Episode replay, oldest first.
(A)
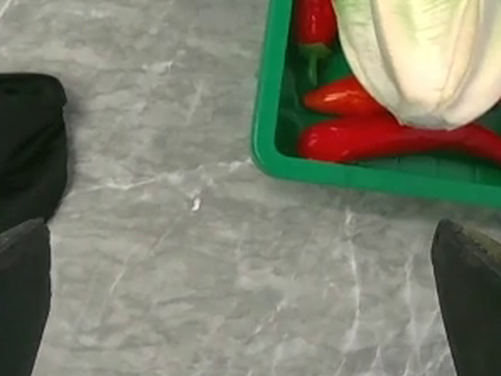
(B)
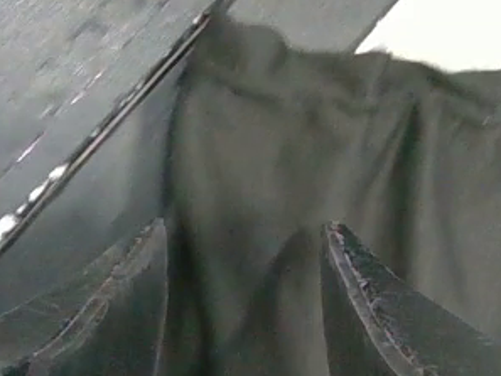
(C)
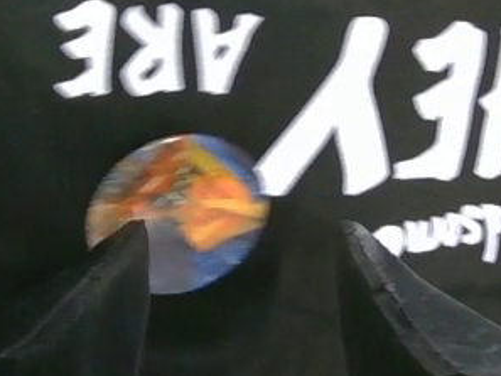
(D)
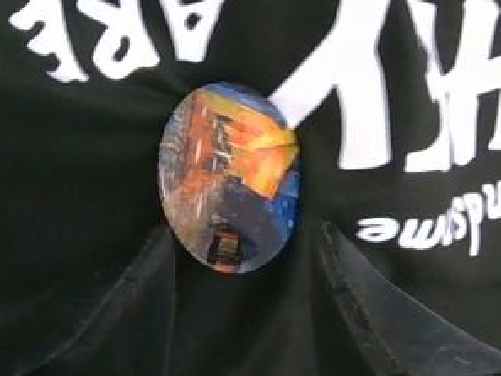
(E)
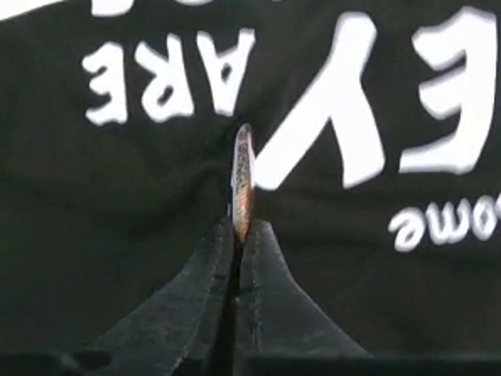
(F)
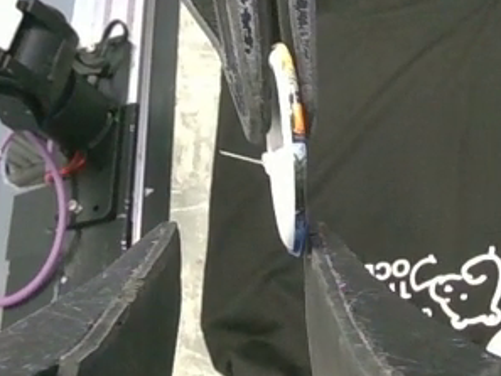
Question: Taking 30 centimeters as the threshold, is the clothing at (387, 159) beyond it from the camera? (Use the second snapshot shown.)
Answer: No.

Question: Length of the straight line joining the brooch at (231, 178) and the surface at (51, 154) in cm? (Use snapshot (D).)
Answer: 3.8 centimeters.

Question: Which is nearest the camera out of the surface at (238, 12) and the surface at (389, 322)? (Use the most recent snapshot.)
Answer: The surface at (389, 322).

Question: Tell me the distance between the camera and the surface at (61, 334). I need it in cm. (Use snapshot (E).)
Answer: 19.4 centimeters.

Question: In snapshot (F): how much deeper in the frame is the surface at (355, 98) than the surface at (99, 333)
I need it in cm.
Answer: 43.3 centimeters.

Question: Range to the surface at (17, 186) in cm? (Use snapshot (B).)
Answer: 15.4 centimeters.

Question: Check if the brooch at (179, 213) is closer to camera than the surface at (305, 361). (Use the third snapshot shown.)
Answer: Yes.

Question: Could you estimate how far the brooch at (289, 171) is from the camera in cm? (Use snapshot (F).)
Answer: 12.0 centimeters.

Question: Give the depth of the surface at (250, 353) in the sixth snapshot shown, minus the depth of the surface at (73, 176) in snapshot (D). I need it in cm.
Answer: 31.1 centimeters.

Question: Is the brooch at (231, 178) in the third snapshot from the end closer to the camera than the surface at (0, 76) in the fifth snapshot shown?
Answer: Yes.

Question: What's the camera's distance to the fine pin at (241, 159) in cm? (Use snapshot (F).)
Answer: 54.0 centimeters.

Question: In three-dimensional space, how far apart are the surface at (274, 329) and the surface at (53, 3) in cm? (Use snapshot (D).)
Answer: 10.6 centimeters.

